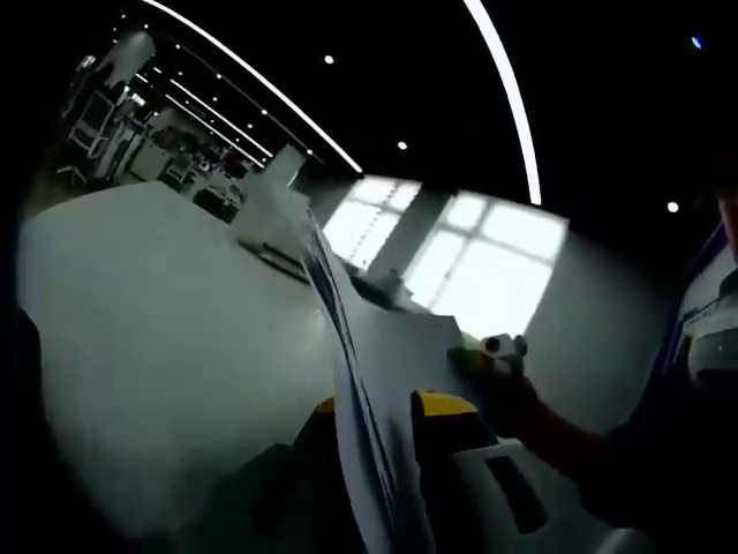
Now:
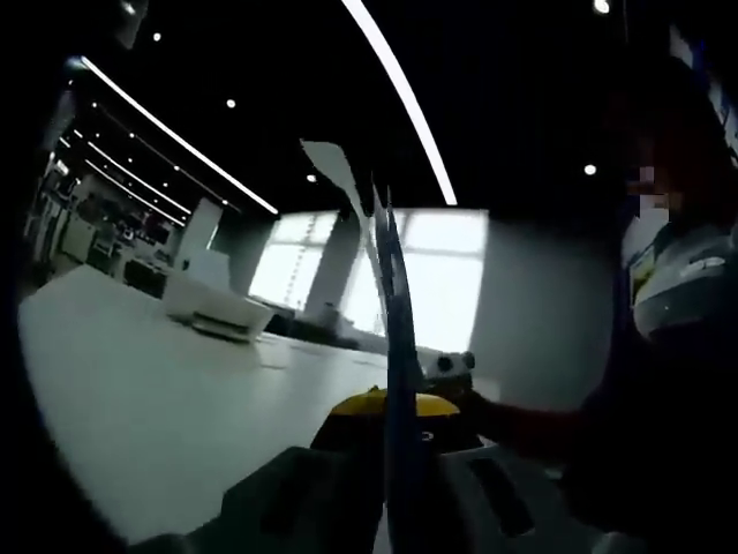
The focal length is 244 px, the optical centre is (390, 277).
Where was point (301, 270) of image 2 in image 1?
[373, 232]
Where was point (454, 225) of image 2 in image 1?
[532, 226]
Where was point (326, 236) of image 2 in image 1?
[405, 204]
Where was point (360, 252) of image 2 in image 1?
[435, 228]
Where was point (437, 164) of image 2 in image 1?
[530, 160]
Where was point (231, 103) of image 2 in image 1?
[329, 59]
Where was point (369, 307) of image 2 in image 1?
[431, 284]
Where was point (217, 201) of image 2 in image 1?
[301, 149]
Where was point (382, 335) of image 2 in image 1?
[435, 313]
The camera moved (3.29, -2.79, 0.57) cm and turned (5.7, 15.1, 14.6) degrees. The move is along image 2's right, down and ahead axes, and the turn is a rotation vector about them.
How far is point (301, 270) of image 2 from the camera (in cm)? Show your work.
In image 1: (373, 232)
Lens distortion: small
Without the rotation = (373, 232) rotated by (-5.7, -15.1, -14.6) degrees = (298, 269)
Shift in x = 298 - 301 = -3 px, too small to triangulate
Estimated depth: about 378.8 cm
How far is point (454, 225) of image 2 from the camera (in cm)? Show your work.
In image 1: (532, 226)
Lens distortion: too large to triangulate
Estimated depth: about 301.3 cm
